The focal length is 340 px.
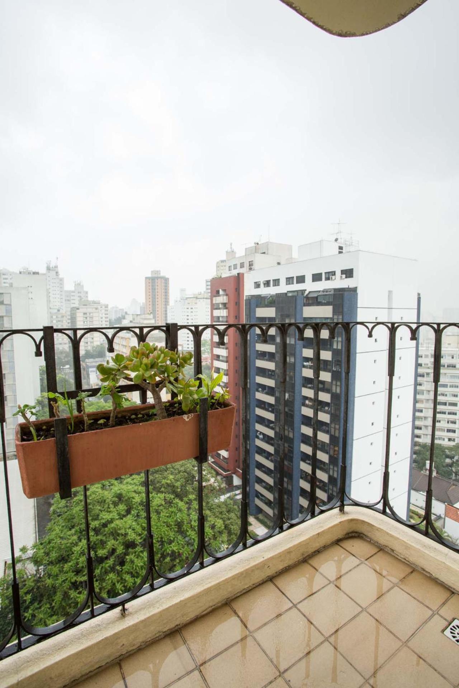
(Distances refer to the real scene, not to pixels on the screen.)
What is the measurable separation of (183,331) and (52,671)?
42.0 inches

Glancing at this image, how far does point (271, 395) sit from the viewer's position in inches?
627

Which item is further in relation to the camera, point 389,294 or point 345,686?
point 389,294

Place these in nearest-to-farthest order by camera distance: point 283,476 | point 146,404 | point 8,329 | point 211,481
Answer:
point 8,329, point 146,404, point 283,476, point 211,481

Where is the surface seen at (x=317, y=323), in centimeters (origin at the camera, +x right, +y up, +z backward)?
(37, 9, -142)

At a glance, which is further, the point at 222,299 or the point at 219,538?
the point at 222,299

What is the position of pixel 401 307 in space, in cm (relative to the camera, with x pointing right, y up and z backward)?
(626, 134, -1225)

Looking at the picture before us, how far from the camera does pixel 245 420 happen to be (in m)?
1.33

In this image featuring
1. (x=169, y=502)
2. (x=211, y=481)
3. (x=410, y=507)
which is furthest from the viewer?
(x=410, y=507)

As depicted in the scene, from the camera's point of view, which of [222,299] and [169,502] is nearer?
[169,502]

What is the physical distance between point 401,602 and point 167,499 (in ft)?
26.6

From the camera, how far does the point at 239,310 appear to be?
1750 centimetres

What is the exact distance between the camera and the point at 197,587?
45.1 inches

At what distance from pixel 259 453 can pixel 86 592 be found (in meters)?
17.6

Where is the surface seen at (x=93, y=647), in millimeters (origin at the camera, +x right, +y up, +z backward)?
(-385, -856, -948)

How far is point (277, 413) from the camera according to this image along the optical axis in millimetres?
14742

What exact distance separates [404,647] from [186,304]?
10.00 meters

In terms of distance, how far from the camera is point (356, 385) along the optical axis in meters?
11.5

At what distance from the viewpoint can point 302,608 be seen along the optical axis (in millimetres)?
1151

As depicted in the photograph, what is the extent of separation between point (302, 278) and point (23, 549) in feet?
41.8

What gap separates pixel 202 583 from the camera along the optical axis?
1165mm

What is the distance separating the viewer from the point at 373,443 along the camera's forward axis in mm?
13422

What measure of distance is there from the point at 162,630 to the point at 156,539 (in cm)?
666
